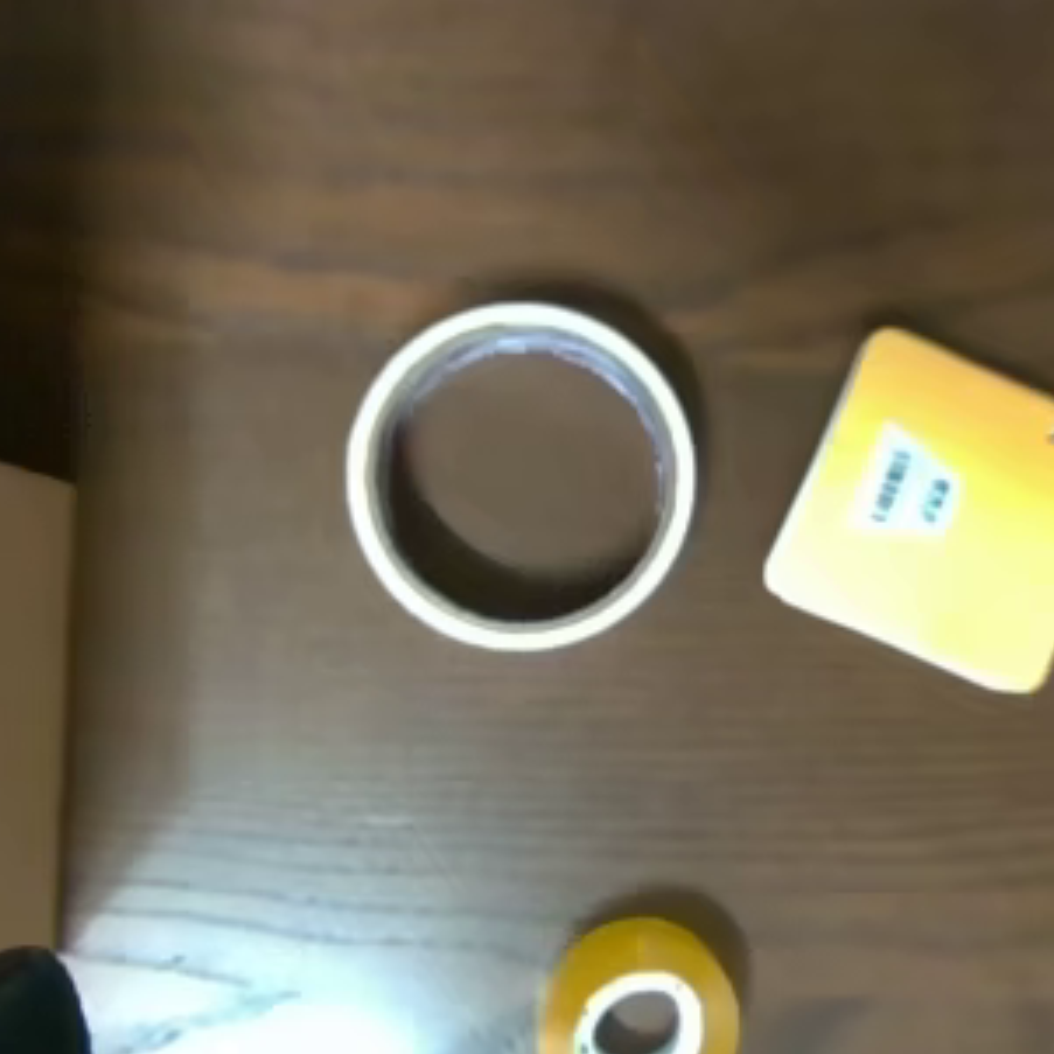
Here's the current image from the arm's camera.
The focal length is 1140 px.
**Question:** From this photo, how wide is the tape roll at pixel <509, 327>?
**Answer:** ~3.5 inches

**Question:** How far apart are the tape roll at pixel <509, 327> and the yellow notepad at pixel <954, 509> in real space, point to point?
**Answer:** ~5.1 inches

